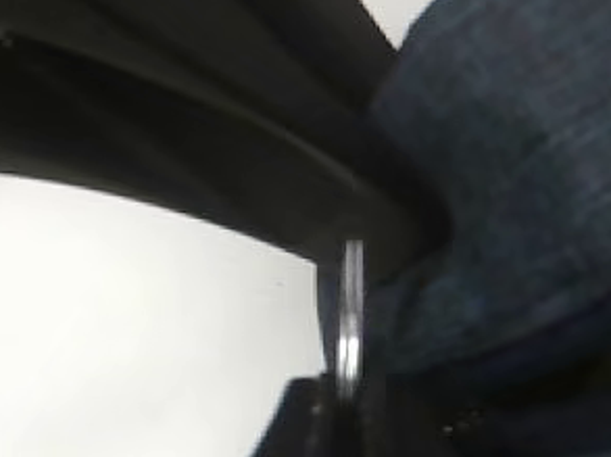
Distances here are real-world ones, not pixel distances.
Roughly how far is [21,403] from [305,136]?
191mm

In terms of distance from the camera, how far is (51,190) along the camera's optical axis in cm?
35.5

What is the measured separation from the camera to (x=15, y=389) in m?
0.314

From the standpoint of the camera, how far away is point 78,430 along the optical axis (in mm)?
303

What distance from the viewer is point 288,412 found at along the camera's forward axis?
0.105 metres

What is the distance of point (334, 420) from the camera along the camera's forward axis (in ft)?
0.344

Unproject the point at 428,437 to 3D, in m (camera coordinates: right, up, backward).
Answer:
(0.012, -0.021, -0.100)

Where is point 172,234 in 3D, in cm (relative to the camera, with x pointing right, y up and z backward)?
(-4.4, -0.2, -33.8)

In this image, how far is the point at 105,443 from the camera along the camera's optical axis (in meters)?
0.299

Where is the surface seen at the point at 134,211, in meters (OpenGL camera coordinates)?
(-0.057, 0.006, -0.345)

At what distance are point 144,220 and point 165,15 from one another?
8.03 inches

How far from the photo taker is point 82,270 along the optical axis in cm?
33.5

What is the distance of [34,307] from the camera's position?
330 mm

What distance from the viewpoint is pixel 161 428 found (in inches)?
11.77

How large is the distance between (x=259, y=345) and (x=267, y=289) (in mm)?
20

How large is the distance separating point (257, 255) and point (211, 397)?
0.050 m
